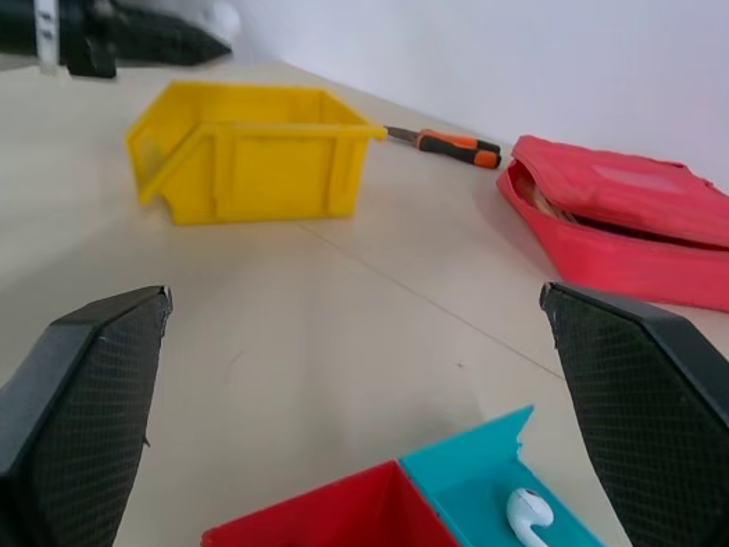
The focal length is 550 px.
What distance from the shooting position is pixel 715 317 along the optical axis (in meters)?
0.434

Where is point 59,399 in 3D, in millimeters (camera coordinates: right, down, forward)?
(-35, 14, 60)

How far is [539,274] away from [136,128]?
0.349 meters

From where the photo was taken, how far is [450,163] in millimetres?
643

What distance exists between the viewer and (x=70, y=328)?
7.1 cm

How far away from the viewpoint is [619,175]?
52.9 centimetres

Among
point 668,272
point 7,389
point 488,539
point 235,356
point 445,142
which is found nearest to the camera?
point 7,389

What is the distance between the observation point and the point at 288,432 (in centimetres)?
25.2

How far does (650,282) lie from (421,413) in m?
0.250

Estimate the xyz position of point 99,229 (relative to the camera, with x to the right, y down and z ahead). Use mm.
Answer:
(-186, -31, 373)

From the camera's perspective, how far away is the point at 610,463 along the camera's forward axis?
0.266 ft

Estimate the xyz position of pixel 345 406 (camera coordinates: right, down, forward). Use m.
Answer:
(-0.010, 0.066, 0.274)

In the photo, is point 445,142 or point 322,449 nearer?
point 322,449

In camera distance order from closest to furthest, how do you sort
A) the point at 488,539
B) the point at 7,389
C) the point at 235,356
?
1. the point at 7,389
2. the point at 488,539
3. the point at 235,356

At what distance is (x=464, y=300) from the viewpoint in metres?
0.384

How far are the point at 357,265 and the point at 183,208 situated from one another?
0.132m

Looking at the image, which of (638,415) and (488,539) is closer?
(638,415)

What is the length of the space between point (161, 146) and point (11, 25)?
0.184 m

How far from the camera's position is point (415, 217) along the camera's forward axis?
1.619 feet

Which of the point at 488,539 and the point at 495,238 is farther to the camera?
the point at 495,238

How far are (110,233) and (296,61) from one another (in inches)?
25.05

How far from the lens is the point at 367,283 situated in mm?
381

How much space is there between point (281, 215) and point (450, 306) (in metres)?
0.153
